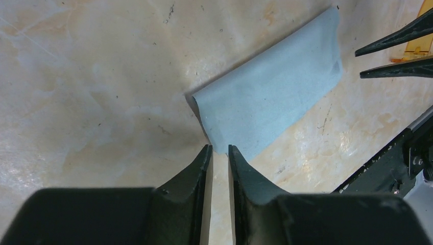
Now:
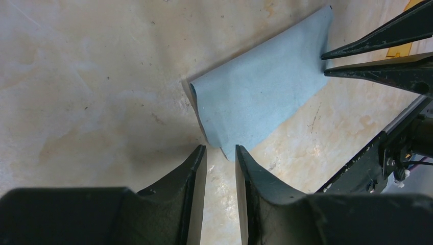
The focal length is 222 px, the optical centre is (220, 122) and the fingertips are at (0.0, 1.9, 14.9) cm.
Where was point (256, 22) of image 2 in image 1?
[256, 32]
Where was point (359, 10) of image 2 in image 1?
[370, 6]
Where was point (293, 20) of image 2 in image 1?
[296, 25]
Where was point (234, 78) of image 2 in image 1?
[236, 87]
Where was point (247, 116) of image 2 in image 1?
[252, 122]
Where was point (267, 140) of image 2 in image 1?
[274, 144]
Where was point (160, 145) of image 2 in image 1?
[167, 154]
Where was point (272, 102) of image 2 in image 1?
[277, 108]
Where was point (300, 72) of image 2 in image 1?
[306, 76]
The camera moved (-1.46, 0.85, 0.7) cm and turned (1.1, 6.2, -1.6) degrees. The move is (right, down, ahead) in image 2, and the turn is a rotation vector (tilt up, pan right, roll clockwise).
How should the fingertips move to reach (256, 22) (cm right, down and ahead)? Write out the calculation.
In image 1: (256, 32)
Lens distortion: small
Without the rotation = (256, 32) rotated by (-1.1, -6.2, 1.6) degrees = (234, 39)
Disparity in x = 234 - 256 = -22 px
Pixels from centre = 234 - 220 = 14 px
Depth = (focal length * move right - pixels from centre * move ahead) / disparity = (222 * (-1.46) - 14 * 0.7) / (-22) = (-324.12 - 9.8) / (-22) = -333.92 / (-22) = 15.2 cm
Right of the camera = (x - centre x) * depth / focal length = (256 - 220) * 15.2 / 222 = 2.5 cm
Down from the camera = (y - centre y) * depth / focal length = (22 - 122) * 15.2 / 222 = -6.8 cm
From the fingertips = (right, down, depth) - fingertips = (2.5, -6.8, 15.2) - (0.0, 1.9, 14.9) = (2.5, -8.7, 0.3) cm
Between the fingers? no
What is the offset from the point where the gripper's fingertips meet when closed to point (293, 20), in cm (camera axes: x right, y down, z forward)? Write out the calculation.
In image 1: (296, 25)
Lens distortion: small
Without the rotation = (296, 25) rotated by (-1.1, -6.2, 1.6) degrees = (272, 35)
Disparity in x = 272 - 293 = -21 px
Pixels from centre = 272 - 220 = 52 px
Depth = (focal length * move right - pixels from centre * move ahead) / disparity = (222 * (-1.46) - 52 * 0.7) / (-21) = (-324.12 - 36.4) / (-21) = -360.52 / (-21) = 17.2 cm
Right of the camera ≈ 5.8 cm
Down from the camera ≈ -7.9 cm
From the fingertips = (right, down, depth) - fingertips = (5.8, -7.9, 17.2) - (0.0, 1.9, 14.9) = (5.8, -9.8, 2.3) cm
Between the fingers? no
